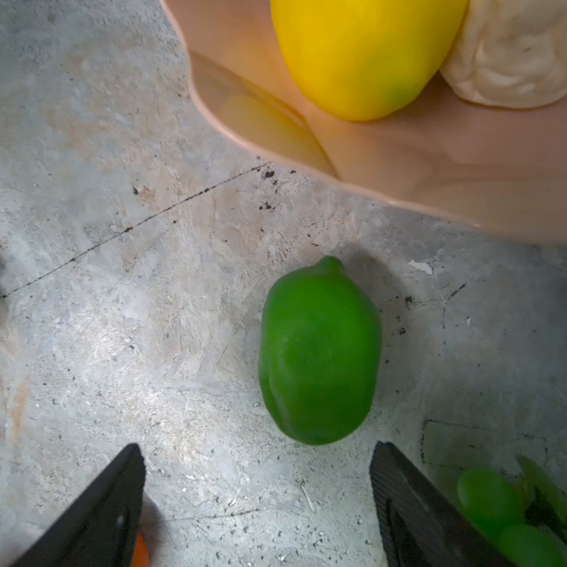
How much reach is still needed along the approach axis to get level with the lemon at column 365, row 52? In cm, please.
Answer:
5.4 centimetres along the approach axis.
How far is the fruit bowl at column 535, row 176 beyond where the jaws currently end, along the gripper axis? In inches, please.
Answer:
Approximately 2.0 inches.
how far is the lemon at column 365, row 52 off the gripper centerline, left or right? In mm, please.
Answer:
Looks like 34 millimetres right.
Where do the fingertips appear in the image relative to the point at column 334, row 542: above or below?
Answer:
The fingertips appear above the point at column 334, row 542 in the image.
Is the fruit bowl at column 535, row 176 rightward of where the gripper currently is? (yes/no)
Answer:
yes
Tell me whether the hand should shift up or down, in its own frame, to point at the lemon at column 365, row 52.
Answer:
Move up.
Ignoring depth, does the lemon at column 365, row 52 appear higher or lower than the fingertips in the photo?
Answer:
The lemon at column 365, row 52 is higher in the photo.
